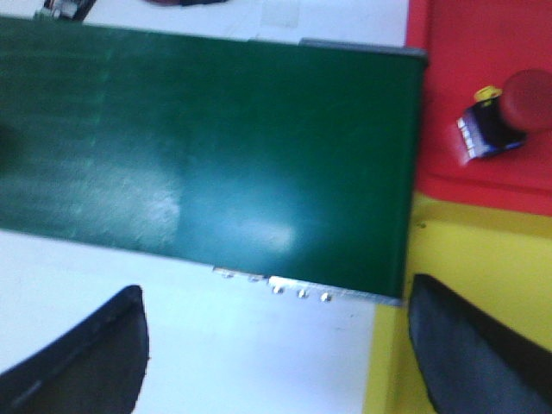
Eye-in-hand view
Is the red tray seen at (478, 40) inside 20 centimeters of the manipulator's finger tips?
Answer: no
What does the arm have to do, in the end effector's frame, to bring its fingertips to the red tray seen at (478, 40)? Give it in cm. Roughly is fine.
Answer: right: 15 centimeters, up: 7 centimeters, forward: 25 centimeters
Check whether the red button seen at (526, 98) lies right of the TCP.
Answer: yes
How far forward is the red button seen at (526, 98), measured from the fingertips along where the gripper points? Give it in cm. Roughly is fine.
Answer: approximately 15 centimeters
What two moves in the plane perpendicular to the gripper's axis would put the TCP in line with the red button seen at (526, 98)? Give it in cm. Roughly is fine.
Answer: right: 14 centimeters, up: 4 centimeters
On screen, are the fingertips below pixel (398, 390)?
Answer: no
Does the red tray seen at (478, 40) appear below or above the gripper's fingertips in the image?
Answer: above
